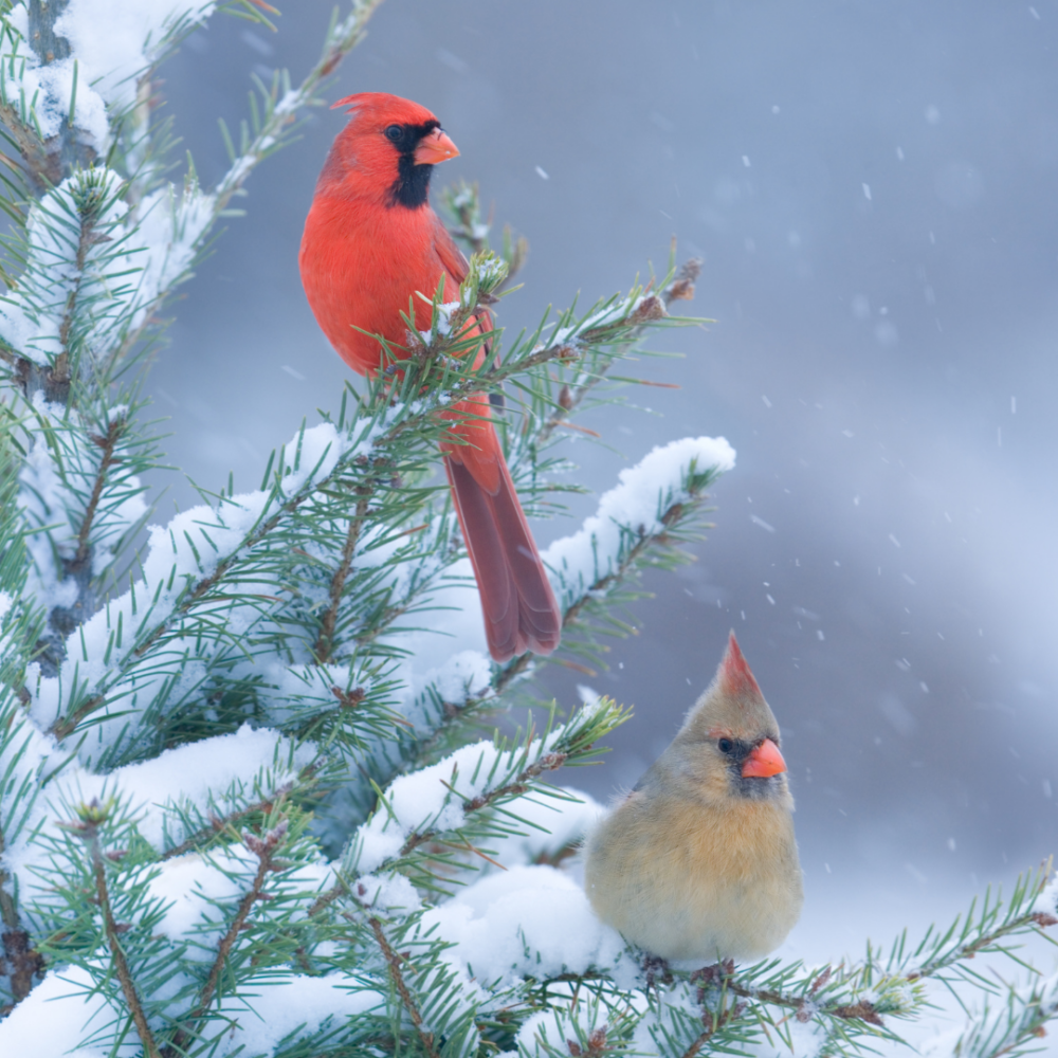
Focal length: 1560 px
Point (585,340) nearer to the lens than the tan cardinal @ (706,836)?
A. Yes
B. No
A
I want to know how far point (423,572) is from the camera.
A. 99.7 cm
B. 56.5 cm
B
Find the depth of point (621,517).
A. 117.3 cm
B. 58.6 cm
B
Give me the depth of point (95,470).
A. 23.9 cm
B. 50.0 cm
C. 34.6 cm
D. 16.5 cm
B
